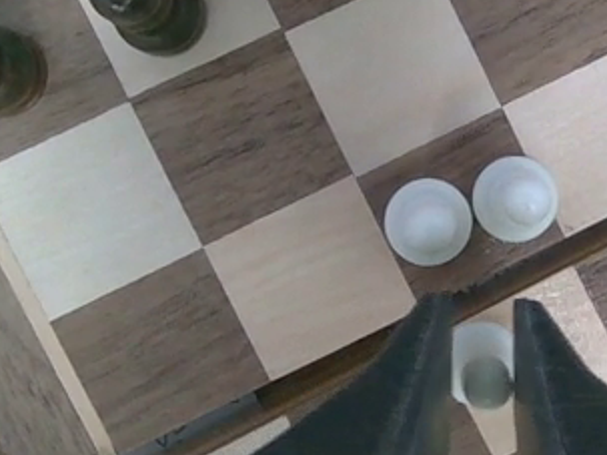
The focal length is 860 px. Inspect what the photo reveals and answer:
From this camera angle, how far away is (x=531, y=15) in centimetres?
15.7

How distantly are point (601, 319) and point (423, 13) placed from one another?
68 mm

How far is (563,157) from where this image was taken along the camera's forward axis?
15.8cm

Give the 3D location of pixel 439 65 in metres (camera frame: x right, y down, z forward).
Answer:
(0.026, -0.031, 0.160)

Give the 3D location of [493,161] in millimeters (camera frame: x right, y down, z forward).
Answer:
(35, -12, 155)

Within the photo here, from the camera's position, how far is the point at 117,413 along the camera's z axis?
17.0 centimetres

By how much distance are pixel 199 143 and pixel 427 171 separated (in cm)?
4.2

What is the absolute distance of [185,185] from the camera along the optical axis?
0.546 feet

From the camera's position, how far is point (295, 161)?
6.46 inches

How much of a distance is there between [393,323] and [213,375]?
1.36 inches

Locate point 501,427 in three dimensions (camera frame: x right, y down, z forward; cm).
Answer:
(3.8, 3.9, 16.3)

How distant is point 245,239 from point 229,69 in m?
0.031

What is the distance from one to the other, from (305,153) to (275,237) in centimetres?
1.7

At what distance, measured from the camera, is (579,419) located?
87 millimetres

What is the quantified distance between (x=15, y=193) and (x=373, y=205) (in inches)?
2.54

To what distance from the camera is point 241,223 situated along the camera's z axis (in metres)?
0.166

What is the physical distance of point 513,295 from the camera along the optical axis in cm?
16.1

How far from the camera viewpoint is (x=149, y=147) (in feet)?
0.548
